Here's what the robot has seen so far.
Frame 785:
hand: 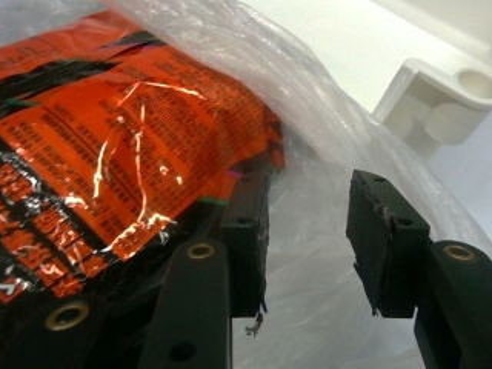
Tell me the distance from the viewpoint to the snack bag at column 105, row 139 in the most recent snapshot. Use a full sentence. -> The snack bag at column 105, row 139 in the most recent snapshot is at a depth of 11.9 centimetres.
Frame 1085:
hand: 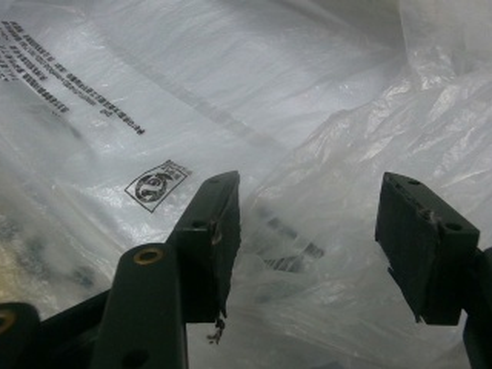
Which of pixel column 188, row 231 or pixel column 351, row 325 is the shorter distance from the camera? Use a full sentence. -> Between pixel column 188, row 231 and pixel column 351, row 325, the one that comes first in depth is pixel column 188, row 231.
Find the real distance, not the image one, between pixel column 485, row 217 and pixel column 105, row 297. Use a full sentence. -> The vector from pixel column 485, row 217 to pixel column 105, row 297 has a length of 13.4 centimetres.
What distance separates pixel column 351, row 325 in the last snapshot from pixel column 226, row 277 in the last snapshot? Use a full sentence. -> The 3D distance between pixel column 351, row 325 in the last snapshot and pixel column 226, row 277 in the last snapshot comes to 4.4 centimetres.
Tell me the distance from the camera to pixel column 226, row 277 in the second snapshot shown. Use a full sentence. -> The camera sees pixel column 226, row 277 in the second snapshot shown at a depth of 8.2 centimetres.
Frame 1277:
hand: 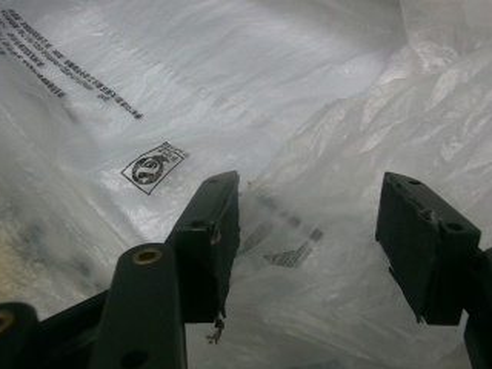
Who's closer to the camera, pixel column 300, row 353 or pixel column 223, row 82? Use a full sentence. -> Of the two, pixel column 300, row 353 and pixel column 223, row 82, the one nearest the camera is pixel column 300, row 353.
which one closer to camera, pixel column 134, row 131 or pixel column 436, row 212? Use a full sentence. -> Of pixel column 134, row 131 and pixel column 436, row 212, the camera is closer to pixel column 436, row 212.
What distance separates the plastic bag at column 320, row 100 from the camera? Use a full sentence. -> The depth of the plastic bag at column 320, row 100 is 16.8 centimetres.
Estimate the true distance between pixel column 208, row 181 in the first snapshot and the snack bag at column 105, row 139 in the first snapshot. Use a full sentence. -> Pixel column 208, row 181 in the first snapshot and the snack bag at column 105, row 139 in the first snapshot sit about 3.9 centimetres from each other.
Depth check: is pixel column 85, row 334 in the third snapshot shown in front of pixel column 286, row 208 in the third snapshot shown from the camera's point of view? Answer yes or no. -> Yes.
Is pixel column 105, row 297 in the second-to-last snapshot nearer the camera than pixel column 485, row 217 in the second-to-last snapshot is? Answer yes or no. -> Yes.
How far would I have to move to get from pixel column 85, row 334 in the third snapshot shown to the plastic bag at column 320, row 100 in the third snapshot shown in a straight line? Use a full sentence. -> Going straight from pixel column 85, row 334 in the third snapshot shown to the plastic bag at column 320, row 100 in the third snapshot shown covers 14.3 centimetres.
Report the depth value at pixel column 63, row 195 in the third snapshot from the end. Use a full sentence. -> The distance between the lens and pixel column 63, row 195 in the third snapshot from the end is 11.0 centimetres.
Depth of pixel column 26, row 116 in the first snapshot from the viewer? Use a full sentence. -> The scene depth at pixel column 26, row 116 in the first snapshot is 11.9 centimetres.
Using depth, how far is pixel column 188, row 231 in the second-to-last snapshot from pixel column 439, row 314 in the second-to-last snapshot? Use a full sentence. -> distance from pixel column 188, row 231 in the second-to-last snapshot to pixel column 439, row 314 in the second-to-last snapshot is roughly 5.8 centimetres
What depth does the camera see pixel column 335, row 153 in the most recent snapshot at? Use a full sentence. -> The scene depth at pixel column 335, row 153 in the most recent snapshot is 14.7 centimetres.
